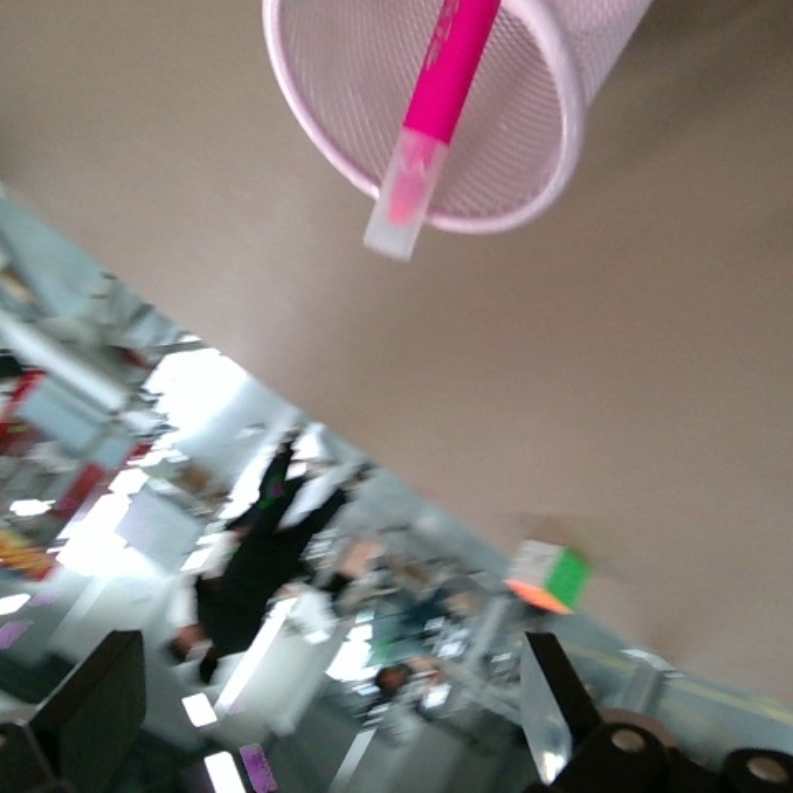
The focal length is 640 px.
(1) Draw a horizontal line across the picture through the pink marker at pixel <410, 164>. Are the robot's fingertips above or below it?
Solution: below
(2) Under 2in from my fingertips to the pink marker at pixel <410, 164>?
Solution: nope
